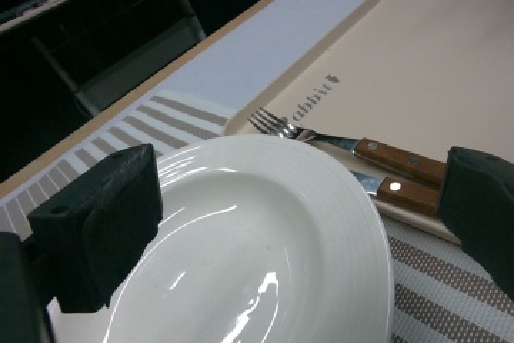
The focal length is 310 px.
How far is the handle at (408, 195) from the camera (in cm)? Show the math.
Physical span ≈ 1.6 cm
Edge pixels: (405, 206), (413, 181)
Apparent span = √((413 − 405)² + (206 − 181)²) = 26 px
Distance from the camera = focal length × physical span / apparent span = 310 × 1.6 / 26 = 19.1 cm
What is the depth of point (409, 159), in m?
0.187
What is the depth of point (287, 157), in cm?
19.9
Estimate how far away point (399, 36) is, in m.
0.327
